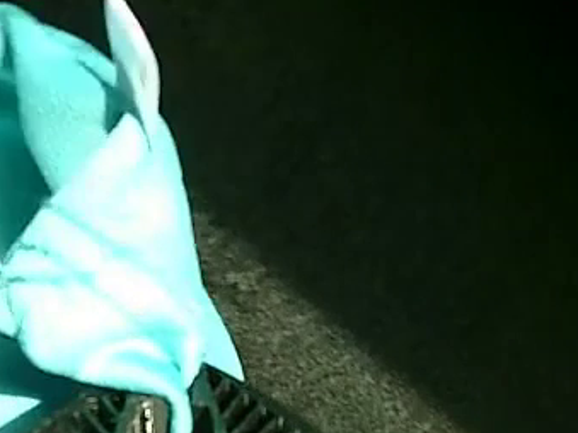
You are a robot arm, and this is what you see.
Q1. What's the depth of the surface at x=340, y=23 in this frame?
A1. Roughly 212 mm

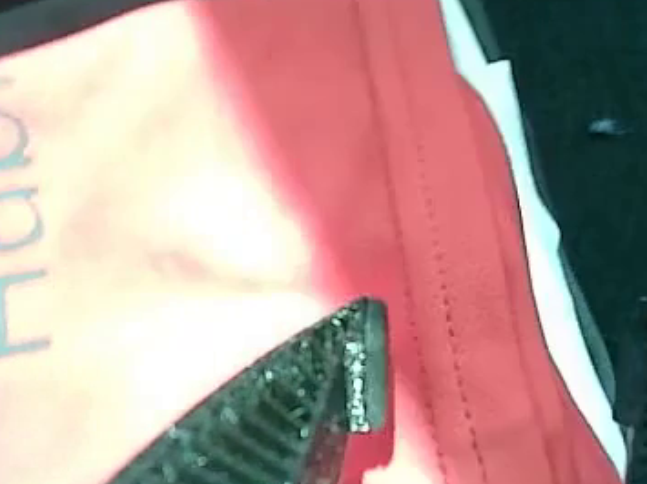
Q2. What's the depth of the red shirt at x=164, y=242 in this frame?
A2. Roughly 161 mm

